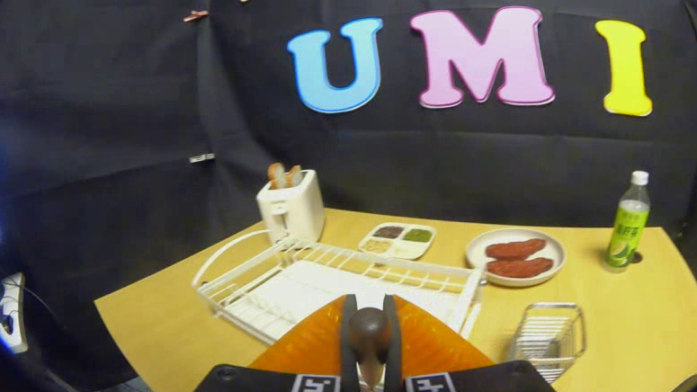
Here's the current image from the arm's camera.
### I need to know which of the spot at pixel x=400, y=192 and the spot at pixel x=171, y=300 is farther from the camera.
The spot at pixel x=400, y=192.

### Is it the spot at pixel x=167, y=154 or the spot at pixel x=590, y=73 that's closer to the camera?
The spot at pixel x=590, y=73.

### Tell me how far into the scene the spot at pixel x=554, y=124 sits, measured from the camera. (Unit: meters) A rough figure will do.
0.57 m.

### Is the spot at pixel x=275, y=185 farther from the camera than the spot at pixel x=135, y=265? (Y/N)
N.

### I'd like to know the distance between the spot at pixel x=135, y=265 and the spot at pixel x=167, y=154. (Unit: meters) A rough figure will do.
0.46 m.

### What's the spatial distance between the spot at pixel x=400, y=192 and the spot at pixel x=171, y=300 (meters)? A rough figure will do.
0.67 m.

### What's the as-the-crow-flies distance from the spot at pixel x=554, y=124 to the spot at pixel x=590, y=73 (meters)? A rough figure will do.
0.19 m.

